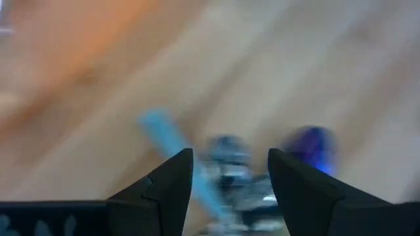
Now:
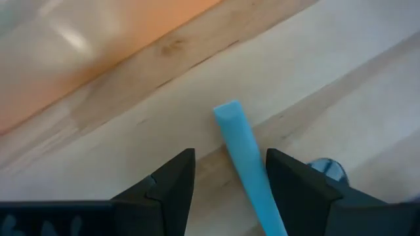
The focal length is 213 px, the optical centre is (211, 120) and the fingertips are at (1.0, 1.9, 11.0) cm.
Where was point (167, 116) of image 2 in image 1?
[104, 132]
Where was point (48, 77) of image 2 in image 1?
out of view
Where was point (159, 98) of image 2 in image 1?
[93, 120]
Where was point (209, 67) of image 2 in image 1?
[126, 88]
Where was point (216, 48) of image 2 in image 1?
[128, 71]
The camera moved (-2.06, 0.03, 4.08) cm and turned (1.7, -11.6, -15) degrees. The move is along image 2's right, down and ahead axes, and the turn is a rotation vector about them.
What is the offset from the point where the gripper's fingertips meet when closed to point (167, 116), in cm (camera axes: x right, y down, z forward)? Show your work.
Same point in image 1: (104, 132)
Lens distortion: small, but the point shifts too little to triangulate reliably
Estimated depth ≈ 11.8 cm
Right of the camera = (x − centre x) × depth ÷ focal length = (167 − 211) × 11.8 ÷ 213 = -2.4 cm
Down from the camera = (y − centre y) × depth ÷ focal length = (116 − 120) × 11.8 ÷ 213 = -0.2 cm
From the fingertips = (right, down, depth) − fingertips = (-2.4, -0.2, 11.8) − (1.0, 1.9, 11.0) = (-3.4, -2.1, 0.8) cm
Between the fingers? no
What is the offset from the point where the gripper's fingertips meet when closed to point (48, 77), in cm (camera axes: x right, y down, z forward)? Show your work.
Same point in image 1: out of view, so can't triangulate
Estimated depth ≈ 10.9 cm
Right of the camera ≈ -8.5 cm
Down from the camera ≈ -2.2 cm
From the fingertips = (right, down, depth) − fingertips = (-8.5, -2.2, 10.9) − (1.0, 1.9, 11.0) = (-9.5, -4.1, -0.1) cm
Between the fingers? no
